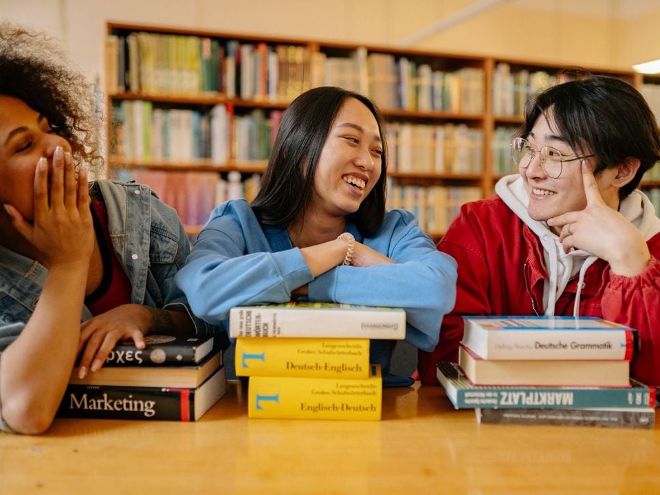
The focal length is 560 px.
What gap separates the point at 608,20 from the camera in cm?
501

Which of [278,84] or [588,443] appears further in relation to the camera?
[278,84]

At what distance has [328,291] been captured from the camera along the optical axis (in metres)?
1.01

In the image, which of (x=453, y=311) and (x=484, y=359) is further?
(x=453, y=311)

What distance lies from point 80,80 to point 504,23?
441cm

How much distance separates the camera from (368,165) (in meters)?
1.27

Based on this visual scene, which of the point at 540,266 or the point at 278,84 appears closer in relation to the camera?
the point at 540,266

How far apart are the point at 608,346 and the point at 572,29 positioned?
486cm

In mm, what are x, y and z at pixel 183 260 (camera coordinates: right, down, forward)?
(-337, 29, 1292)

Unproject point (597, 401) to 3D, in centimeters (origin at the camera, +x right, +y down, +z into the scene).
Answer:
(43, 25, 90)

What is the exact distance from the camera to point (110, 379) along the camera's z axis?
934mm

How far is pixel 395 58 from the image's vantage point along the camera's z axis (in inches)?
150

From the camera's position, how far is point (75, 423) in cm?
92

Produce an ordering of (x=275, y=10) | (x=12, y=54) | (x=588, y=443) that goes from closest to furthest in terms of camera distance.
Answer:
(x=588, y=443), (x=12, y=54), (x=275, y=10)

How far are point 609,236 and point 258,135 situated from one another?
2.66 metres

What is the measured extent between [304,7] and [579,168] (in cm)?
358

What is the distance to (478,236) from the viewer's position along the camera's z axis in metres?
1.31

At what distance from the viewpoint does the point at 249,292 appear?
37.2 inches

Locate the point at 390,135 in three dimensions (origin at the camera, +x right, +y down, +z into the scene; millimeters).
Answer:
(398, -738, 3696)

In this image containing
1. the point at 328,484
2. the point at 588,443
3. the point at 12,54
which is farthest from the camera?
the point at 12,54

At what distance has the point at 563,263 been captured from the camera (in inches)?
49.0

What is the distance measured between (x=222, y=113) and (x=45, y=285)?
8.49 ft

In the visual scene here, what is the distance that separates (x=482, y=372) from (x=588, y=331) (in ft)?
0.60
